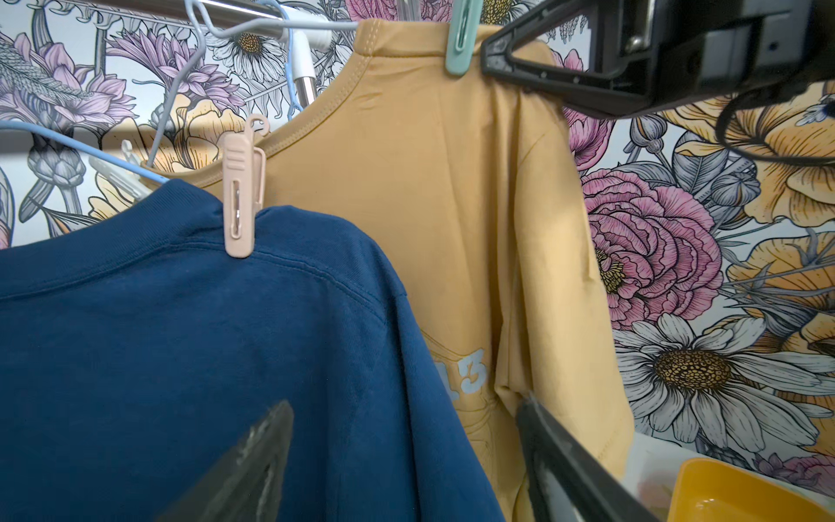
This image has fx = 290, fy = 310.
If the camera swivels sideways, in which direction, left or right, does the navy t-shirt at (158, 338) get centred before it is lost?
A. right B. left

B. left

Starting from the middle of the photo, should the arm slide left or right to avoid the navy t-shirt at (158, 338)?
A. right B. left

A. right

